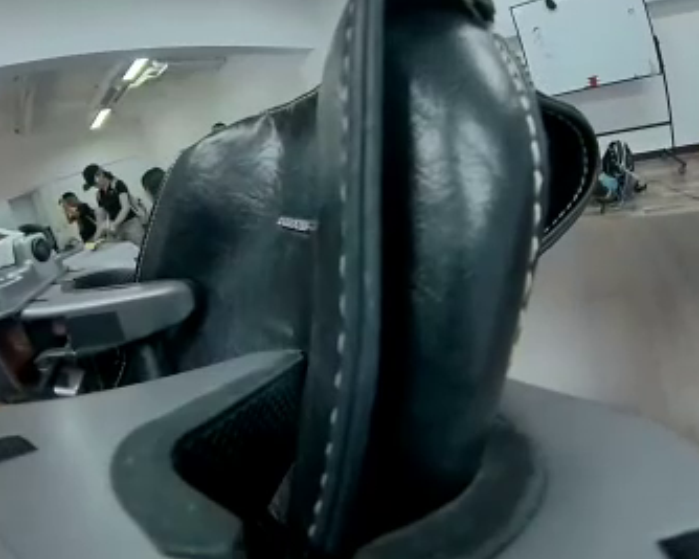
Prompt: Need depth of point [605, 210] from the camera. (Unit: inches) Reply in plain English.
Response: The estimated depth of point [605, 210] from the camera is 73.3 inches.

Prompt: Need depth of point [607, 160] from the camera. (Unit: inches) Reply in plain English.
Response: The estimated depth of point [607, 160] from the camera is 76.0 inches.

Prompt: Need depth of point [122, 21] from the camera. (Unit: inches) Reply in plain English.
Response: The estimated depth of point [122, 21] from the camera is 58.6 inches.

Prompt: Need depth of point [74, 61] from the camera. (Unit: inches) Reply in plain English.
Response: The estimated depth of point [74, 61] from the camera is 55.6 inches.

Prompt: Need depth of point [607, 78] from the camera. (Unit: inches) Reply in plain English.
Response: The estimated depth of point [607, 78] from the camera is 74.1 inches.

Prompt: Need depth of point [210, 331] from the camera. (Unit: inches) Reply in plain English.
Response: The estimated depth of point [210, 331] from the camera is 7.1 inches.

